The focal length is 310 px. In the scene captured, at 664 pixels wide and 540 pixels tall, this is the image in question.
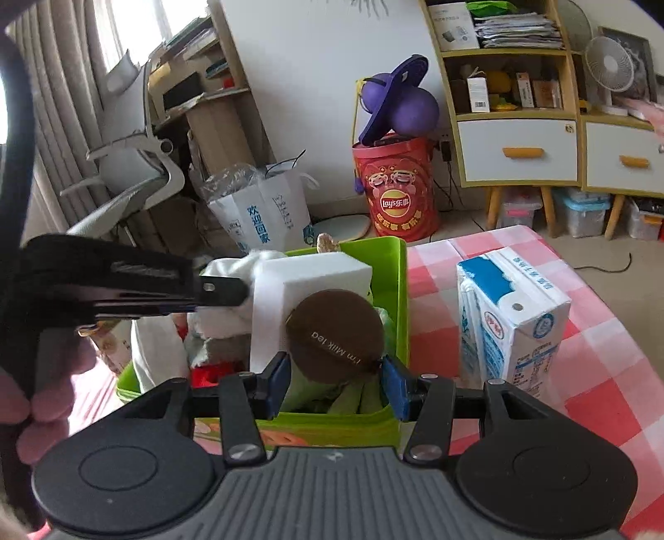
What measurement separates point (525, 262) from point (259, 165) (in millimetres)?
1458

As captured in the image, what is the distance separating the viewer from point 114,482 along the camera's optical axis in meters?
0.038

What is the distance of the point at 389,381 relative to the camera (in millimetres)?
116

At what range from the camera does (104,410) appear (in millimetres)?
293

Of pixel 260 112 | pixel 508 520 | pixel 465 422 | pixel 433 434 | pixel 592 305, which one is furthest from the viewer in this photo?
pixel 260 112

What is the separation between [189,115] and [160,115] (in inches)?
28.33

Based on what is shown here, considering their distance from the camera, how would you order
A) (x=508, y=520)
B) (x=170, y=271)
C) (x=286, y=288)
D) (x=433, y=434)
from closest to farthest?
1. (x=508, y=520)
2. (x=433, y=434)
3. (x=170, y=271)
4. (x=286, y=288)

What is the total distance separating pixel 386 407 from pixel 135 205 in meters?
1.086

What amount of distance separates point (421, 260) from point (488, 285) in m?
0.231

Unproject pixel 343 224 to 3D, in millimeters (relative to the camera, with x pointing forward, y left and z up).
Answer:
(1263, -37, 264)

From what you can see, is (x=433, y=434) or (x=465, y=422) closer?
(x=433, y=434)

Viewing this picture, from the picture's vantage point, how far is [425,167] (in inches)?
36.60

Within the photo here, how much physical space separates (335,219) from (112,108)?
4.094 ft

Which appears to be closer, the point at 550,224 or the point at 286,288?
the point at 286,288

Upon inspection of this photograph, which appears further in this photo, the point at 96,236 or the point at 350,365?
the point at 96,236

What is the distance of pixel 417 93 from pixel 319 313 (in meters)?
0.891

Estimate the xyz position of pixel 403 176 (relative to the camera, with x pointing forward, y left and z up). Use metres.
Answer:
(0.913, -0.216, 0.351)

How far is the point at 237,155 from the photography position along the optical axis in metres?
1.244

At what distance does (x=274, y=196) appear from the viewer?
1.035 meters

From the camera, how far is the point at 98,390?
0.331 m

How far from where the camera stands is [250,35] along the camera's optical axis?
933mm

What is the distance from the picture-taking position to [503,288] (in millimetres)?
145

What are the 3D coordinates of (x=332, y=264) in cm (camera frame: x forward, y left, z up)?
(17.5, 0.1, 1.3)
